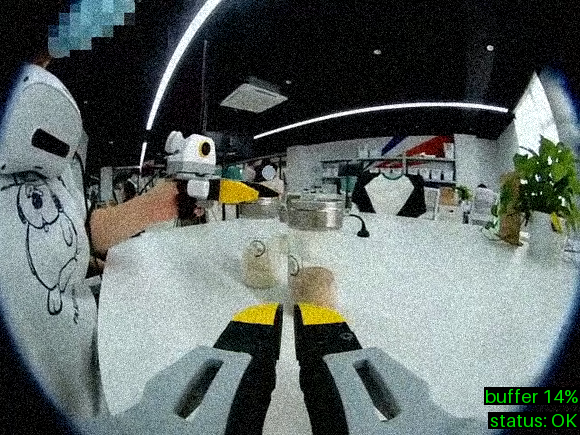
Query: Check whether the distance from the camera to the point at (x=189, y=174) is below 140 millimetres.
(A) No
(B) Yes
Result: (A) No
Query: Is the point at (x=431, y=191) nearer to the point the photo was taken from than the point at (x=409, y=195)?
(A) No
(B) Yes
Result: (A) No
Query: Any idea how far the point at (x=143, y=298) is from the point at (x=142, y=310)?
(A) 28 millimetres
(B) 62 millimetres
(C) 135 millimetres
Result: (A) 28 millimetres
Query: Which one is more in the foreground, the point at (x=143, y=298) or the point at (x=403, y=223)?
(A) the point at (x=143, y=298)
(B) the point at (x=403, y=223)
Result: (A) the point at (x=143, y=298)
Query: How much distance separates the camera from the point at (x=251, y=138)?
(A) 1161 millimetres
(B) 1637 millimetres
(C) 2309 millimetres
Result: (C) 2309 millimetres
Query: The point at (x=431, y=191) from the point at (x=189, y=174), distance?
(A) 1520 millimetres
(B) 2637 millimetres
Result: (B) 2637 millimetres
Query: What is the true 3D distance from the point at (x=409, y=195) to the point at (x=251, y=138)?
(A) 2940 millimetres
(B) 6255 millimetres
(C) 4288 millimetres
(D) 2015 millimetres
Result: (D) 2015 millimetres
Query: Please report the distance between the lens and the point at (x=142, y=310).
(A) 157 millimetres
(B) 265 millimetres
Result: (A) 157 millimetres
